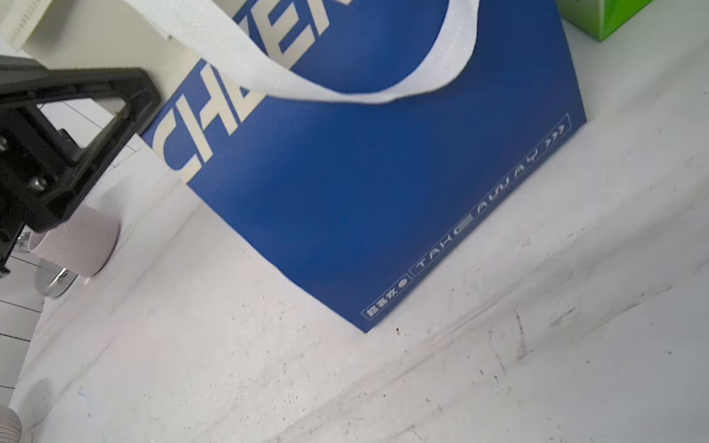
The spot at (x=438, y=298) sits 27.7 cm from the camera.
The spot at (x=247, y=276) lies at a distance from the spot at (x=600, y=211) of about 31.2 cm.
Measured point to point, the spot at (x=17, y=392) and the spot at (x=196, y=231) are 45.7 cm apart.
